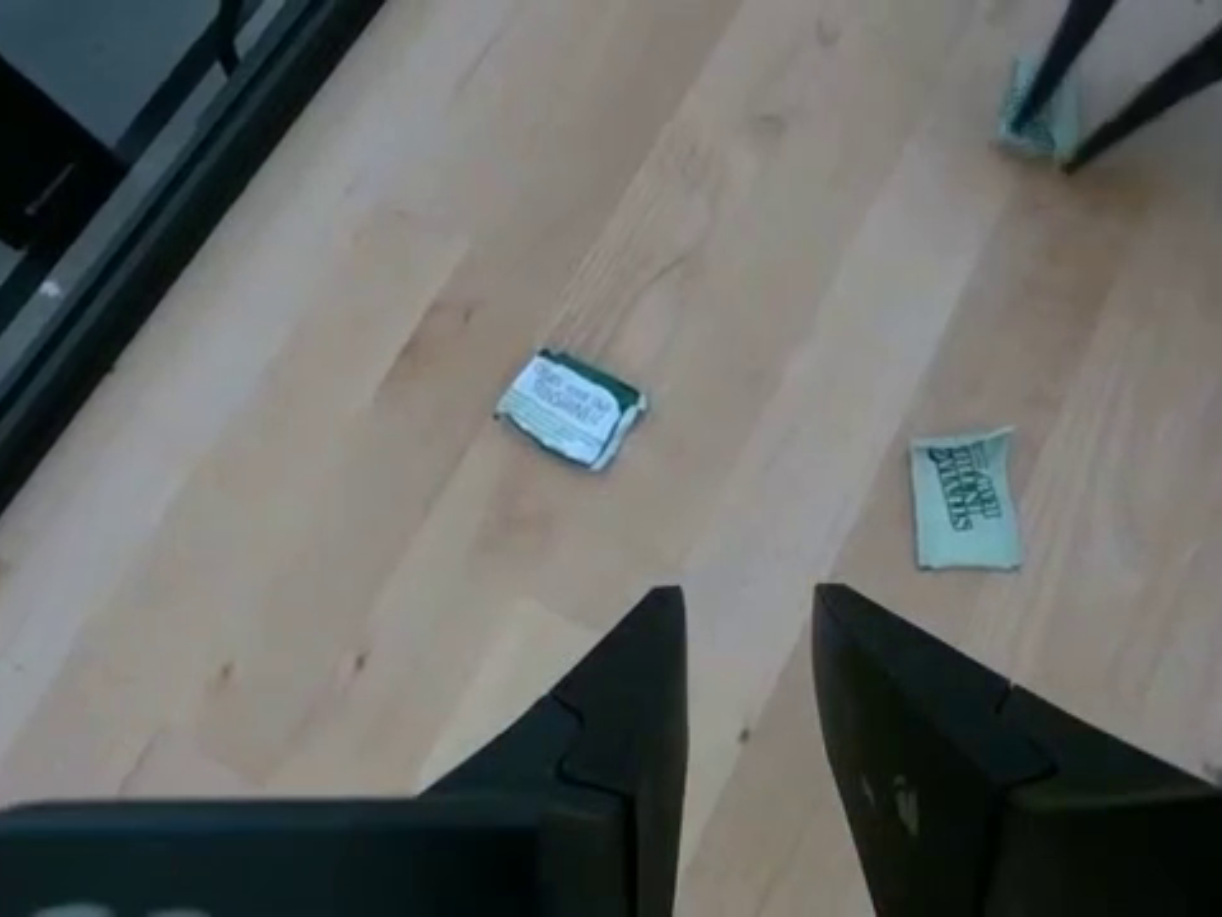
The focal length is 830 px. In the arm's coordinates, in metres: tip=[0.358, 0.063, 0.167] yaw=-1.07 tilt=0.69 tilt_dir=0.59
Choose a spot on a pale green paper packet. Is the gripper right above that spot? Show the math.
Pale green paper packet: pixel (968, 533)
Spot straight below the gripper: (738, 702)
Gap right in the picture ≈ 0.083 m
Gap up in the picture ≈ 0.055 m
Picture right, in the arm's axes = (cos(yaw), sin(yaw)) = (cos(-1.07), sin(-1.07)) = (0.480, -0.877)
Picture up, in the arm's axes = (-sin(yaw), cos(yaw)) = (0.877, 0.480)
Move = gap right · picture right + gap up · picture up = 0.083 · (0.480, -0.877) + 0.055 · (0.877, 0.480) = (0.088, -0.046) m
Goal = tip + move = (0.358, 0.063) + (0.088, -0.046) = (0.446, 0.017) m
Distance to move = √(0.088² + (-0.046)²) = 0.099 m
Lined up (within 0.02 m)? 0.099 ≥ 0.02, so no
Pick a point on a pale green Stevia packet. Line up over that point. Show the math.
Pale green Stevia packet: pixel (571, 406)
Spot straight below the gripper: (738, 702)
Gap right in the picture ≈ -0.059 m
Gap up in the picture ≈ 0.109 m
Picture right, in the arm's axes = (cos(yaw), sin(yaw)) = (cos(-1.07), sin(-1.07)) = (0.480, -0.877)
Picture up, in the arm's axes = (-sin(yaw), cos(yaw)) = (0.877, 0.480)
Move = gap right · picture right + gap up · picture up = -0.059 · (0.480, -0.877) + 0.109 · (0.877, 0.480) = (0.067, 0.104) m
Goal = tip + move = (0.358, 0.063) + (0.067, 0.104) = (0.425, 0.167) m
Distance to move = √(0.067² + 0.104²) = 0.124 m
Lined up to begin with (within 0.02 m)? 0.124 ≥ 0.02, so no
